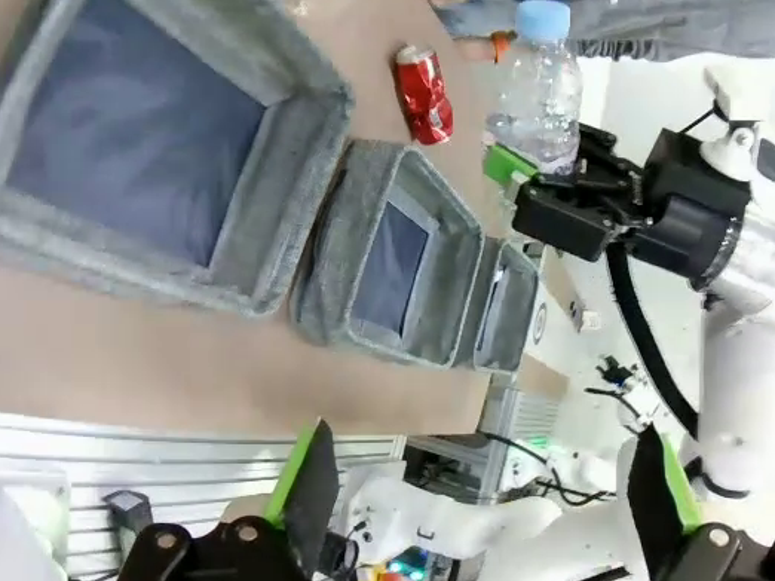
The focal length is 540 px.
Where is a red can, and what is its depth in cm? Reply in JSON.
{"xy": [426, 106], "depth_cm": 66.0}
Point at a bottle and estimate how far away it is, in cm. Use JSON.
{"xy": [535, 118], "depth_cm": 30.7}
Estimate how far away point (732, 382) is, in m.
0.363
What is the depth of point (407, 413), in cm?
86.1
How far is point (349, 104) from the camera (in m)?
0.455
